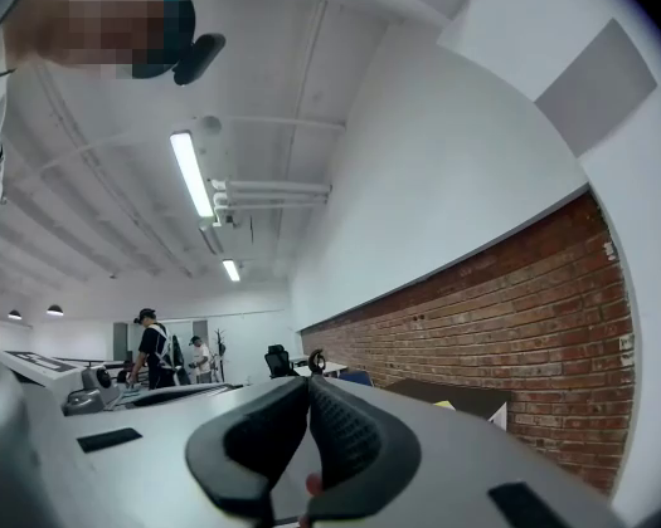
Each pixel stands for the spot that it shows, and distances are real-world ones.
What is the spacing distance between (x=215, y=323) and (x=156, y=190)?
11.941 feet

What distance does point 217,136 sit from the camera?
70.29 inches

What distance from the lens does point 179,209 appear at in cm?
269.5

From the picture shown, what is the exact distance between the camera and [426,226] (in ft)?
3.557

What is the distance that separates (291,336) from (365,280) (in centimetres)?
390.5

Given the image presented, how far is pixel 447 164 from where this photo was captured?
90.3cm

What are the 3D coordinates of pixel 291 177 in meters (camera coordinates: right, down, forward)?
(-0.523, -1.218, 2.552)

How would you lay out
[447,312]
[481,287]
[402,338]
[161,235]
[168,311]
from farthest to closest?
[168,311] > [161,235] > [402,338] > [447,312] > [481,287]

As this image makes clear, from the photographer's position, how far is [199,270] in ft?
15.821

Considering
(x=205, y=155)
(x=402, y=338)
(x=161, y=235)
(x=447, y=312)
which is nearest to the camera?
(x=447, y=312)

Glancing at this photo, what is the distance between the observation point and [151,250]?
3.452 m

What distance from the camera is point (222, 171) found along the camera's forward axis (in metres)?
2.259

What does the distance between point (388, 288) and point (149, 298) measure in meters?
6.174

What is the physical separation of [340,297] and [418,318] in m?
1.062

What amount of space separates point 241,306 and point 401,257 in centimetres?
477.4

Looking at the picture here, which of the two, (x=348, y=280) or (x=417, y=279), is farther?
(x=348, y=280)

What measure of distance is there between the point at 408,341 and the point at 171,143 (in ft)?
8.970

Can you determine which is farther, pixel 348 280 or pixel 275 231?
pixel 275 231

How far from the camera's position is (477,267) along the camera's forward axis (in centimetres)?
91.3

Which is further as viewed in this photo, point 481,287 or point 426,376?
point 426,376

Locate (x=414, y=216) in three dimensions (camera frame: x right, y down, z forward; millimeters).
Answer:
(527, -297, 1161)

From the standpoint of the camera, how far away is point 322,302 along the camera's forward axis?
2.821 metres

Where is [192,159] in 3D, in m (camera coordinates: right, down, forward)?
(-1.366, -1.114, 1.542)
